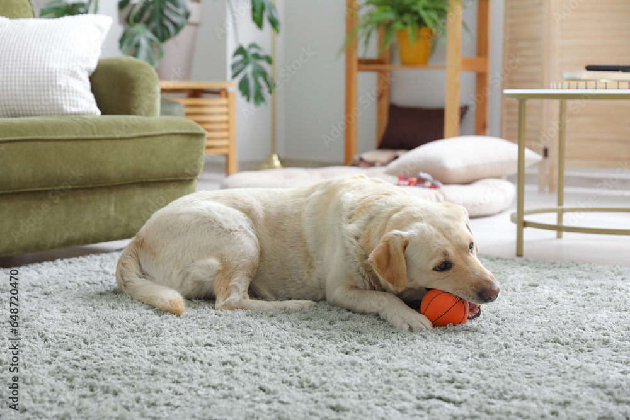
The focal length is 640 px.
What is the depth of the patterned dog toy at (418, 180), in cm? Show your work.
Edges: (397, 180), (442, 184)
True span: about 24.8 cm
Apparent span = sqrt((442 - 397)^2 + (184 - 180)^2) = 45 px
Depth = focal length * true span / apparent span = 640 * 24.8 / 45 = 352.7 cm
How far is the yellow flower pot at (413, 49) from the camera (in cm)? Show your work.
Edges: (423, 26), (423, 64)
True span: about 28.6 cm
Apparent span = 64 - 26 = 38 px
Depth = focal length * true span / apparent span = 640 * 28.6 / 38 = 481.7 cm
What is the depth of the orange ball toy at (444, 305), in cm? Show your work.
Edges: (420, 308), (469, 308)
True span: about 12.7 cm
Apparent span = 469 - 420 = 49 px
Depth = focal length * true span / apparent span = 640 * 12.7 / 49 = 165.9 cm
